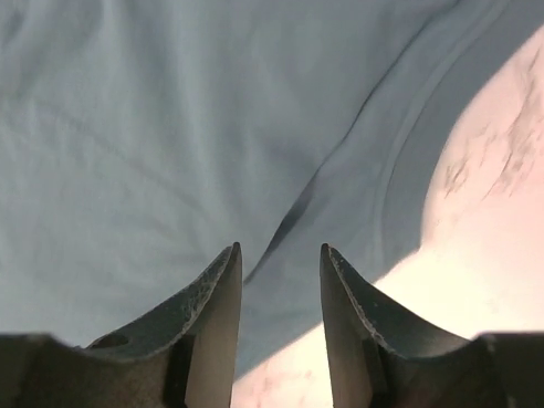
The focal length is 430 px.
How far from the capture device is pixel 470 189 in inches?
9.28

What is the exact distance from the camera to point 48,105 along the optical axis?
0.851ft

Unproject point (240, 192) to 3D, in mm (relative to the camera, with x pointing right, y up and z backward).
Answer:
(-18, 7, -257)

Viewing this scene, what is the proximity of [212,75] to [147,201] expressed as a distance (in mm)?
88

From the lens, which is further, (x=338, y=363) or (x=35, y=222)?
(x=35, y=222)

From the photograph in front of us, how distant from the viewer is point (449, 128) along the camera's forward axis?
226 mm

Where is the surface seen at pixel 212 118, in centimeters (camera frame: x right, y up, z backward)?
(-3.3, 4.8, -24.5)

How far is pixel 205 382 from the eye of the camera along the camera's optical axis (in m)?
0.084

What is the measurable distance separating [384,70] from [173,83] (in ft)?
0.378

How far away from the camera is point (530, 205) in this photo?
233 mm

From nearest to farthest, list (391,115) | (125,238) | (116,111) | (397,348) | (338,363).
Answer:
(397,348) < (338,363) < (391,115) < (116,111) < (125,238)

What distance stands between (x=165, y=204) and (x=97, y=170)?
4.6cm

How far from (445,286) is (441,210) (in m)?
0.050

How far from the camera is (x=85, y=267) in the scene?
0.295m

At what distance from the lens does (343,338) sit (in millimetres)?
92

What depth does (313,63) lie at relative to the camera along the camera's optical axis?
0.743 feet

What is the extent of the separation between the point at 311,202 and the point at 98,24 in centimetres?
15.4

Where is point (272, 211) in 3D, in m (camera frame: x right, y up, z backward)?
(0.001, -0.005, -0.258)

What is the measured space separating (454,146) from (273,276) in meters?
0.132

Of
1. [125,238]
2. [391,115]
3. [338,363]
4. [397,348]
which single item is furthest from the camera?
[125,238]

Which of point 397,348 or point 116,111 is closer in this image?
point 397,348

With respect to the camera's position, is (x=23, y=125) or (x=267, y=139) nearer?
(x=267, y=139)

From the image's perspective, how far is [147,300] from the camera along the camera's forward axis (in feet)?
0.969
